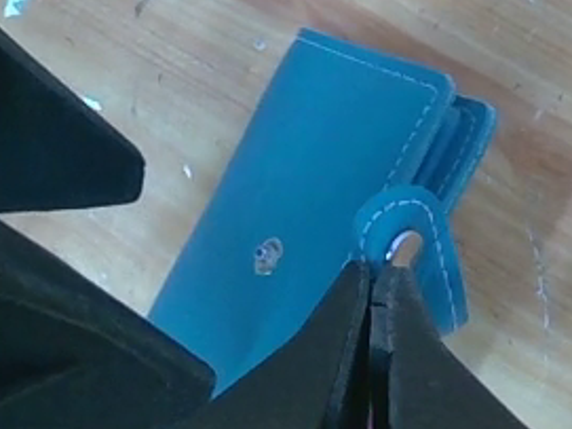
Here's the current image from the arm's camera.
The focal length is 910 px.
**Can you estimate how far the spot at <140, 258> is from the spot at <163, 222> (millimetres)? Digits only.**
12

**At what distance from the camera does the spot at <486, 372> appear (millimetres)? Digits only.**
225

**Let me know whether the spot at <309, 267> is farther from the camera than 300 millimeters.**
No

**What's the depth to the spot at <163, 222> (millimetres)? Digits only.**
260

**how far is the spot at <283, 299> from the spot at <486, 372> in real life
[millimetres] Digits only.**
60

